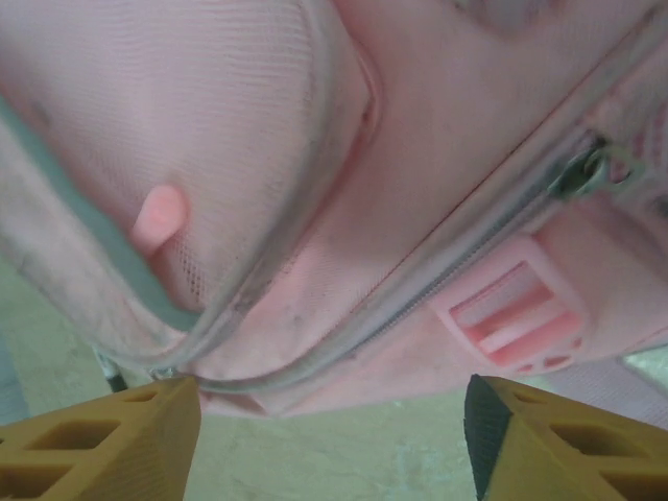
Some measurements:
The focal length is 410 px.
Depth order question: does point (93, 394) come after point (481, 408) going away from the camera? -> Yep.
How far is it from point (94, 375) over to point (160, 307)? Reply in plain English. -> Estimated: 358mm.
From point (481, 408), how far is point (185, 423)? Reply in plain English. -> It comes to 62mm.
Could you estimate how far point (575, 405) is from the camera? Reply in plain English. -> 75mm, roughly.
How far from the camera would you say point (160, 307) is? Reply in plain English. -> Looks like 136mm.
what is distance between point (93, 394) and point (575, 405)
Reply in plain English. -> I'd say 484mm.
